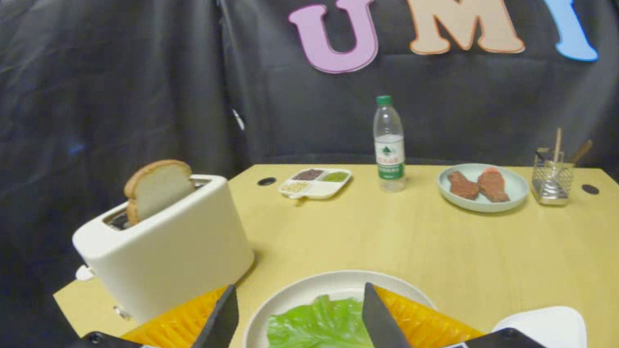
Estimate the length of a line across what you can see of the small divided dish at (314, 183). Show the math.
Physical span ≈ 16.7 cm
Opposite edges: (282, 183), (346, 183)
Span in the image = 346 - 282 = 64 px
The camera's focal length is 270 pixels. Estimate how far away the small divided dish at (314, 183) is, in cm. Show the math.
Distance from the camera = focal length · physical span / span in the image = 270 · 16.7 / 64 = 70.5 cm
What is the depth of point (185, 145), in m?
0.90
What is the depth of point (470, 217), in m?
0.44
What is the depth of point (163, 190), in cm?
26.2
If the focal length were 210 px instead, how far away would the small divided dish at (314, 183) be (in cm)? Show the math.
Distance from the camera = focal length · physical span / span in the image = 210 · 16.7 / 64 = 54.8 cm
